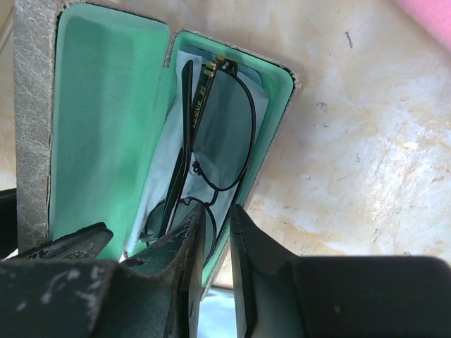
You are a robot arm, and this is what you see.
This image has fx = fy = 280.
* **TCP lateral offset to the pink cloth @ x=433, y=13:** 0.078 m right
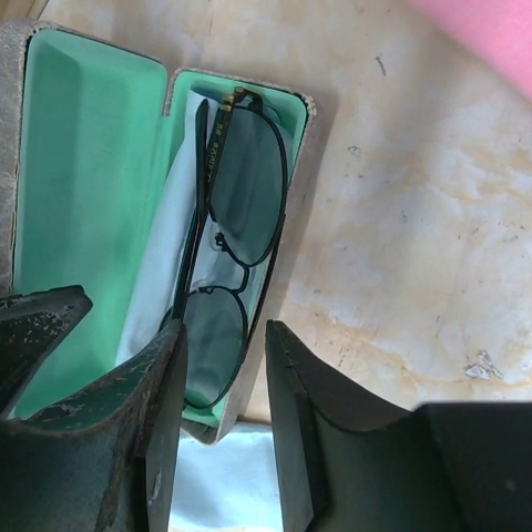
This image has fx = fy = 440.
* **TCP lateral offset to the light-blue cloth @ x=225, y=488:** 0.003 m left
